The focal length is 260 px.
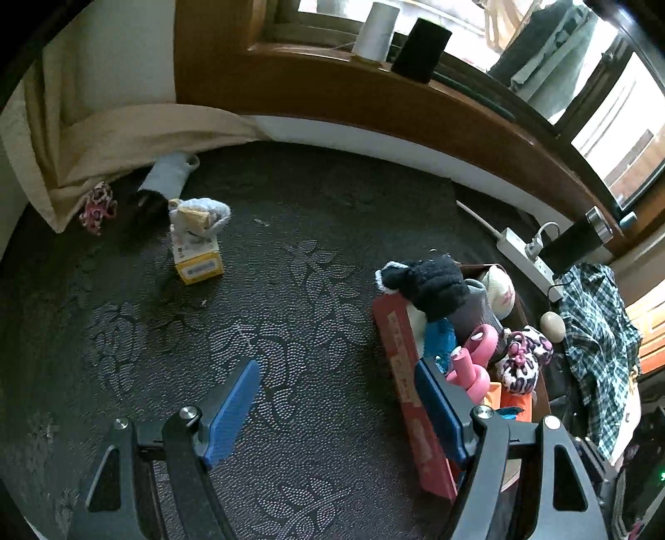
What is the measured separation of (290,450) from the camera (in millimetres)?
194

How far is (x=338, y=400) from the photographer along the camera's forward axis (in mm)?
225

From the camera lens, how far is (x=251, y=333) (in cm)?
23.2

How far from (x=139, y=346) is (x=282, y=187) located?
259 mm

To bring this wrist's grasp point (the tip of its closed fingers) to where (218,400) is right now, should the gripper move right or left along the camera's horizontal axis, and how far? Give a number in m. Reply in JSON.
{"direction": "left", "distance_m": 0.042}

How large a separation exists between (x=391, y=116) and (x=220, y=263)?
333mm

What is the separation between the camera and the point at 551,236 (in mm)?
479

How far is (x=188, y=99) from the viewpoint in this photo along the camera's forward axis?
10.14 inches

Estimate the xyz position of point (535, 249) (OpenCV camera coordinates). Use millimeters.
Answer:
(359, -78, 353)

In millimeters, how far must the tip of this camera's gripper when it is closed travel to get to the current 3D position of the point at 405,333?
103

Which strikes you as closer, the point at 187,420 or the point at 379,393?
the point at 187,420

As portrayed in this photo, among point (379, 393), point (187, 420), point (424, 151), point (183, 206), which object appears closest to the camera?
point (187, 420)

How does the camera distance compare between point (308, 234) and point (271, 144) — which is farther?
point (271, 144)

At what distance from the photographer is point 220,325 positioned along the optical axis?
228 millimetres

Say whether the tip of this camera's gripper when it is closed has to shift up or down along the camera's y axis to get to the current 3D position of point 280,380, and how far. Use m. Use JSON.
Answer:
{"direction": "down", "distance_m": 0.046}

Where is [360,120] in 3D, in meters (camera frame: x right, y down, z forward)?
(0.039, -0.271, 0.336)

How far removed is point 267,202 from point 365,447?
298 mm

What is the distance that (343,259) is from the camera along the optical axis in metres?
0.291

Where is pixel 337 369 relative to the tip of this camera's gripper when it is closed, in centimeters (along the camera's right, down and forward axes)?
(0.2, 3.9, 10.7)

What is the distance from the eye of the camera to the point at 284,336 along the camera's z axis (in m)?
0.239

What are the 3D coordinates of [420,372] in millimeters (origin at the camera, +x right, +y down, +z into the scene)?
(37, 35, 104)

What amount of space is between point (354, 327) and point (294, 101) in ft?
1.091

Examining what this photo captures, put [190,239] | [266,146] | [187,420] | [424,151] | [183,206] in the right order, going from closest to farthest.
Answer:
1. [187,420]
2. [183,206]
3. [190,239]
4. [266,146]
5. [424,151]

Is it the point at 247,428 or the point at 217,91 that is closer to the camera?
the point at 247,428

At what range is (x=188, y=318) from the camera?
8.73 inches

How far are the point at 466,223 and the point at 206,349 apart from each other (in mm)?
421

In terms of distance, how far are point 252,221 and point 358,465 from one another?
28.7cm
